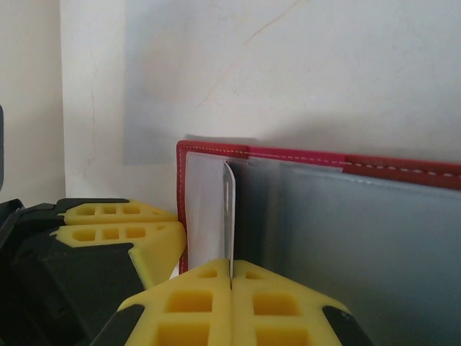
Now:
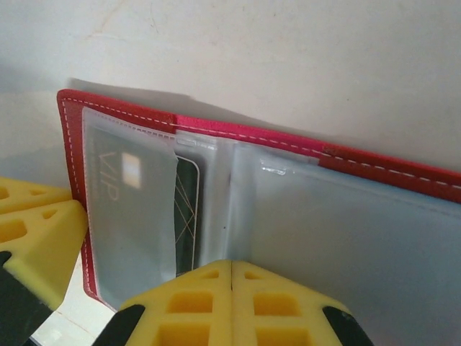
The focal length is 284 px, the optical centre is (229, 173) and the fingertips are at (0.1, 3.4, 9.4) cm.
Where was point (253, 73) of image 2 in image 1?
[296, 113]
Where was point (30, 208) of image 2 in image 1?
[150, 222]
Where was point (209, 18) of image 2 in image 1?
[269, 80]
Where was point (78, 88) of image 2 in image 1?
[190, 139]
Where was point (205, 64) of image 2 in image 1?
[266, 112]
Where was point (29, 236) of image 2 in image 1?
[146, 238]
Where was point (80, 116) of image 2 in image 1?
[186, 159]
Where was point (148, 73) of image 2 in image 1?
[231, 123]
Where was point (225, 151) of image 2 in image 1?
[278, 171]
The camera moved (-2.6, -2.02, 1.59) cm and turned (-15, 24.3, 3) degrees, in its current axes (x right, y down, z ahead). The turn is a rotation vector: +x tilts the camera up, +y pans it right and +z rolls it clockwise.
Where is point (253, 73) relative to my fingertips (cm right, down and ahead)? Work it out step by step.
Same point in image 1: (296, 113)
Lens distortion: small
Corrected for the turn = (296, 113) rotated by (15, -24.3, -3) degrees = (168, 28)
Parallax in x = 168 - 253 = -85 px
Pixels from centre = 168 - 229 = -61 px
Depth = (focal length * move right - pixels from centre * move ahead) / parallax = (284 * (-2.6) - (-61) * 1.59) / (-85) = (-738.4 - (-96.99)) / (-85) = -641.41 / (-85) = 7.5 cm
Right of the camera = (x - centre x) * depth / focal length = (253 - 229) * 7.5 / 284 = 0.6 cm
Down from the camera = (y - centre y) * depth / focal length = (73 - 173) * 7.5 / 284 = -2.6 cm
From the fingertips = (right, down, depth) - fingertips = (0.6, -2.6, 7.5) - (0.1, 3.4, 9.4) = (0.5, -6.0, -1.9) cm
Would the fingertips close on that exact spot? no
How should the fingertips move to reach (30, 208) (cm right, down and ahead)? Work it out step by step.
Same point in image 1: (150, 222)
Lens distortion: small
Corrected for the turn = (150, 222) rotated by (15, -24.3, -3) degrees = (-4, 157)
Parallax in y = 157 - 208 = -51 px
Pixels from centre = 157 - 173 = -16 px
Depth = (focal length * move down - pixels from centre * move ahead) / parallax = (284 * (-2.02) - (-16) * 1.59) / (-51) = (-573.68 - (-25.44)) / (-51) = -548.24 / (-51) = 10.7 cm
Right of the camera = (x - centre x) * depth / focal length = (30 - 229) * 10.7 / 284 = -7.5 cm
Down from the camera = (y - centre y) * depth / focal length = (208 - 173) * 10.7 / 284 = 1.3 cm
From the fingertips = (right, down, depth) - fingertips = (-7.5, 1.3, 10.7) - (0.1, 3.4, 9.4) = (-7.6, -2.1, 1.3) cm
Would the fingertips close on that exact spot? no
